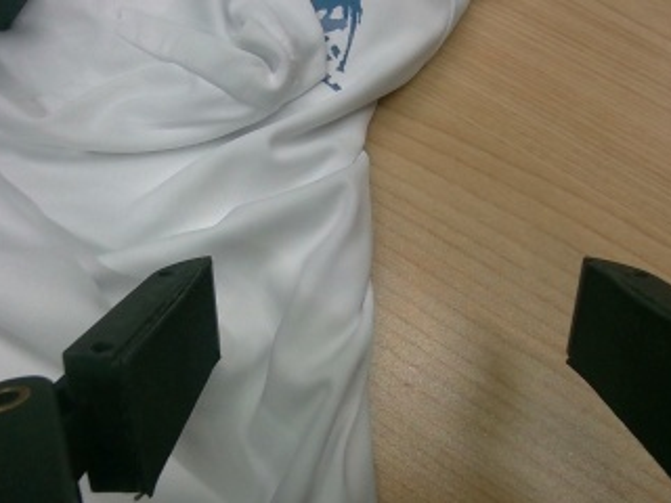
**So how far is the surface at <179, 420> from the surface at <636, 22>?
(A) 20.7 centimeters
(B) 12.8 centimeters
(C) 7.9 centimeters
(D) 33.4 centimeters**
(A) 20.7 centimeters

**What's the distance from my viewpoint to the surface at <563, 351>?
(A) 12.3 centimeters
(B) 5.7 centimeters**
(A) 12.3 centimeters

**Can you tell if the surface at <17, 252> is closer to the camera than the surface at <179, 420>?
(A) Yes
(B) No**
(B) No

